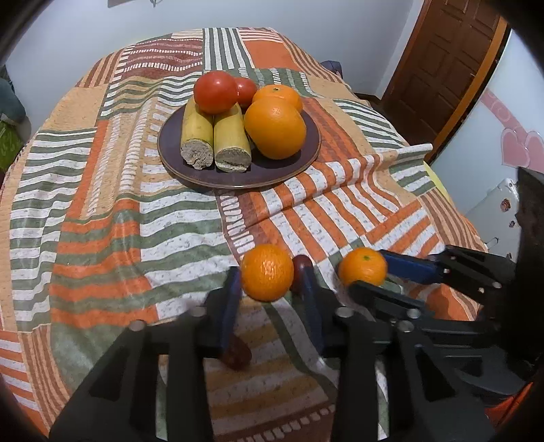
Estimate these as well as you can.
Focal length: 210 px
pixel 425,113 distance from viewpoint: 133 cm
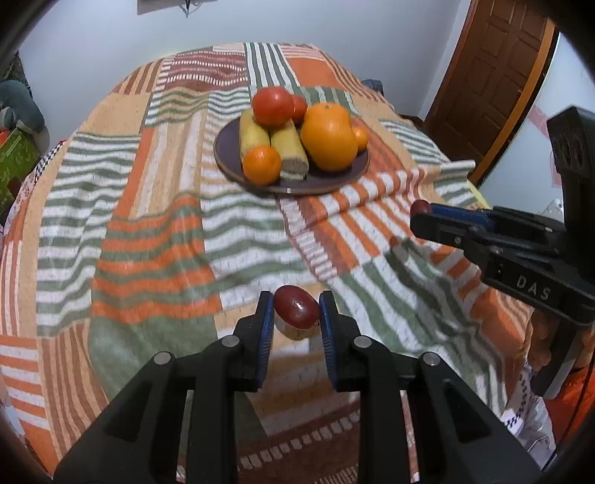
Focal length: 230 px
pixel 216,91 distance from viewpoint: 35 cm
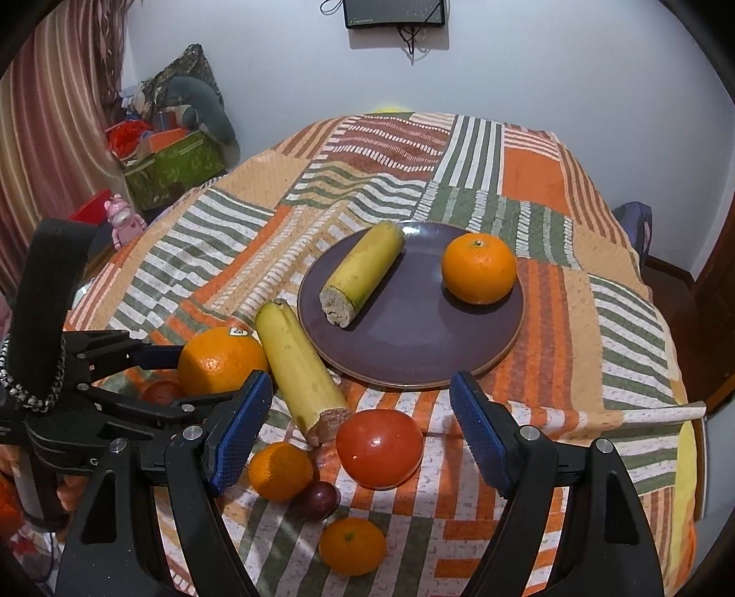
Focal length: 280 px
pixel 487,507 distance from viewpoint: 12 cm
